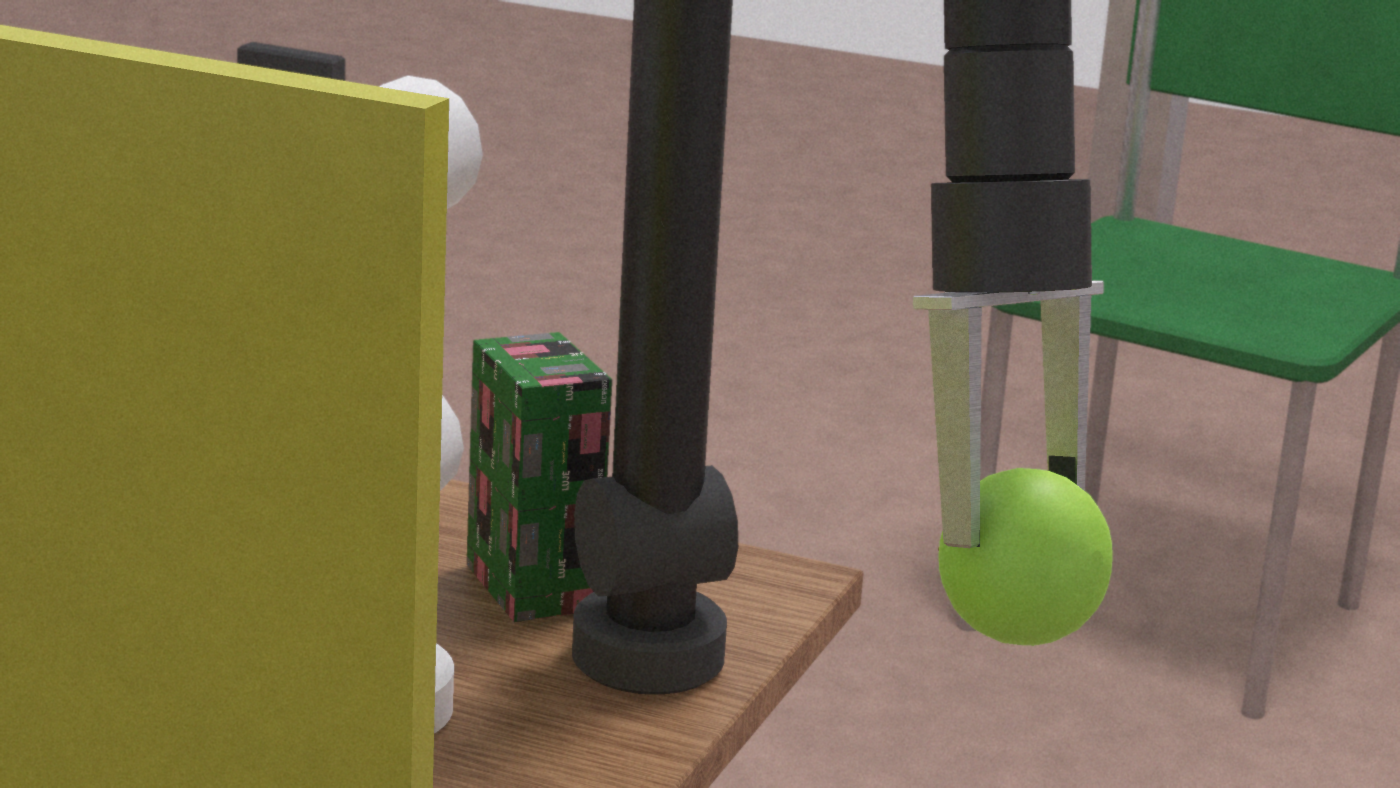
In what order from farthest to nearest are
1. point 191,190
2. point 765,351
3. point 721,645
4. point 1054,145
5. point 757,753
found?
1. point 765,351
2. point 757,753
3. point 721,645
4. point 1054,145
5. point 191,190

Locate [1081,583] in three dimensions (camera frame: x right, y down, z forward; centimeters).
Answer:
(16.9, 8.4, 108.5)

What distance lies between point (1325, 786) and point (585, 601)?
1510 mm

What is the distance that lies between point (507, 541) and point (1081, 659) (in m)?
1.61

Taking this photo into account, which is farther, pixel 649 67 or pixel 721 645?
pixel 721 645

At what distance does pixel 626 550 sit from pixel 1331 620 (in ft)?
6.42

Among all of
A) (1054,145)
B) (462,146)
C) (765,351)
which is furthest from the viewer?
(765,351)

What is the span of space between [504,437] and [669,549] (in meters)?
0.15

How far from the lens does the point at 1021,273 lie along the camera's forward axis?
107.1 cm

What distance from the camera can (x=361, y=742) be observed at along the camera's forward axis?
104.2cm

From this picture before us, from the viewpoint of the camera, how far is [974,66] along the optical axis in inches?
42.36

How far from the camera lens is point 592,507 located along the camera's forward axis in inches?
59.18

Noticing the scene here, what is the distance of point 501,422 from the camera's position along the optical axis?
5.164 feet

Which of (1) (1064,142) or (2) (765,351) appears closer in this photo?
(1) (1064,142)

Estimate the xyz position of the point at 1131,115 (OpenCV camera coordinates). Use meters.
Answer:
(0.567, -0.366, 3.215)

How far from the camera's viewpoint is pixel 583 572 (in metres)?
1.53

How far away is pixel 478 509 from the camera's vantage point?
5.357 ft

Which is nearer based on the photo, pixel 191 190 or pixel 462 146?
pixel 191 190

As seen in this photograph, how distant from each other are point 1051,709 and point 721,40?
1.69 meters

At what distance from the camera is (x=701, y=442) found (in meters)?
1.48

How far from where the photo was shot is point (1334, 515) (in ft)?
11.64

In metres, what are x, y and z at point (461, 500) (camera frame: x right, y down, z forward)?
(-0.173, 0.077, 1.771)

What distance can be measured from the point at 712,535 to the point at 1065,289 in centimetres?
46.3
